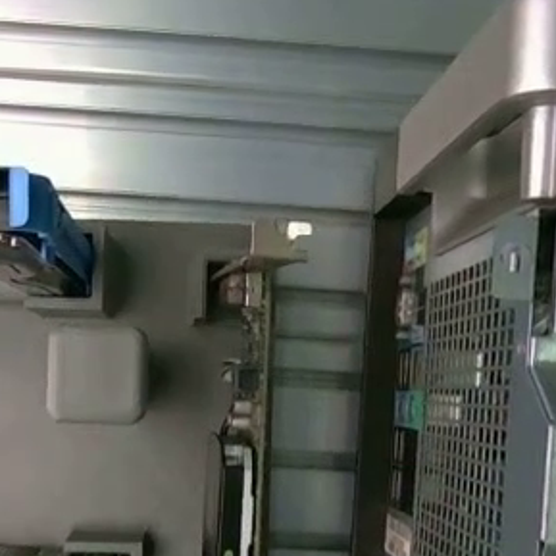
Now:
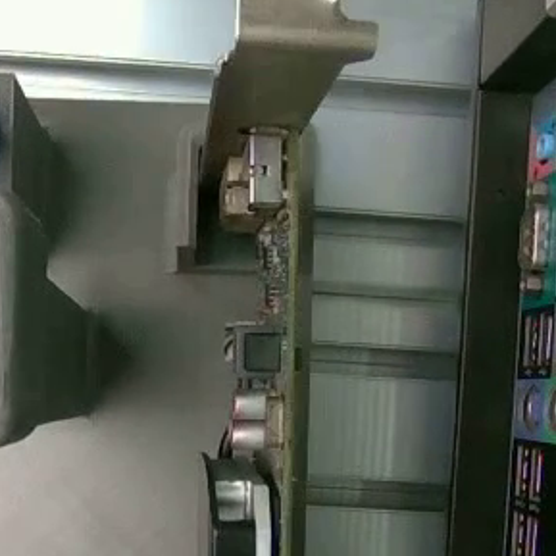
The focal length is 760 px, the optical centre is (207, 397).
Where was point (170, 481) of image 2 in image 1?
[188, 451]
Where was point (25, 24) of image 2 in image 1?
[100, 170]
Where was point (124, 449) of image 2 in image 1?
[160, 431]
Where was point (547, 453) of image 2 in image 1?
[406, 433]
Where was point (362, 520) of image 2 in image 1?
[306, 475]
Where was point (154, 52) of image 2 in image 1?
[179, 188]
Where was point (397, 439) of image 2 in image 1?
[328, 426]
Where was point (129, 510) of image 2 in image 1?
[164, 469]
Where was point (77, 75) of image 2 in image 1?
[132, 202]
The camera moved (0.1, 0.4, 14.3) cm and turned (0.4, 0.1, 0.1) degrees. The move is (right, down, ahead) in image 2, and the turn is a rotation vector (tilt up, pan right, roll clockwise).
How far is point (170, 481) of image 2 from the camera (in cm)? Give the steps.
Match in image 1: (188, 451)
Lens distortion: small
Corrected for the turn = (188, 451) rotated by (-0.4, -0.1, -0.1) degrees = (187, 456)
Disparity in y = 456 − 481 = -25 px
Pixels from centre = 456 − 397 = 59 px
Depth = (focal length × move down − pixels from centre × move ahead) ÷ disparity = (760 × 0.4 − 59 × 14.3) ÷ (-25) = (304 − 843.7) ÷ (-25) = -539.7 ÷ (-25) = 21.6 cm
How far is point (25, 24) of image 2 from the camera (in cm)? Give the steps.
Match in image 1: (100, 170)
Lens distortion: small
Corrected for the turn = (100, 170) rotated by (-0.4, -0.1, -0.1) degrees = (98, 176)
Disparity in y = 176 − 24 = 152 px
Pixels from centre = 176 − 397 = -221 px
Depth = (focal length × move down − pixels from centre × move ahead) ÷ disparity = (760 × 0.4 − (-221) × 14.3) ÷ 152 = (304 − (-3160.3)) ÷ 152 = 3464.3 ÷ 152 = 22.8 cm
